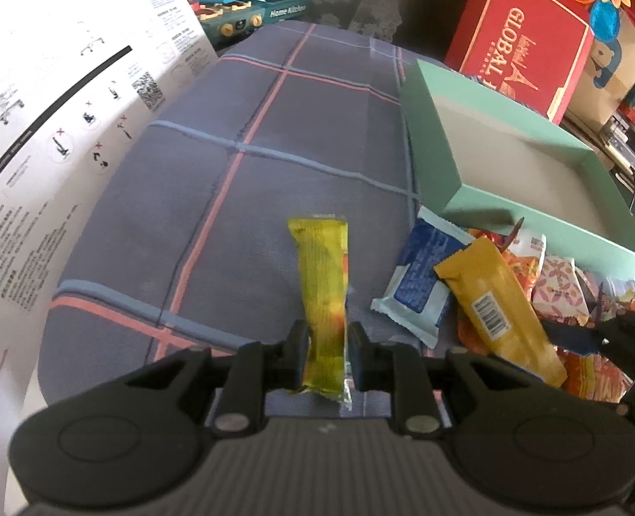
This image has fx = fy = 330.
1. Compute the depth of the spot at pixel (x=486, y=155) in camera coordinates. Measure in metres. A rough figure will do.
0.35 metres
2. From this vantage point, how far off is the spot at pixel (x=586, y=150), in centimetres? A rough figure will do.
40 centimetres
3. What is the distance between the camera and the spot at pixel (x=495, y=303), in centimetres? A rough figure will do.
19 centimetres
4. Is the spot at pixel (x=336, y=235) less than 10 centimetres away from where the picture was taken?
no
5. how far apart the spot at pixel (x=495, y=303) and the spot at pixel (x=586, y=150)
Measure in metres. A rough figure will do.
0.46 metres
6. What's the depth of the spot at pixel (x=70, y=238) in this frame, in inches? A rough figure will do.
9 inches
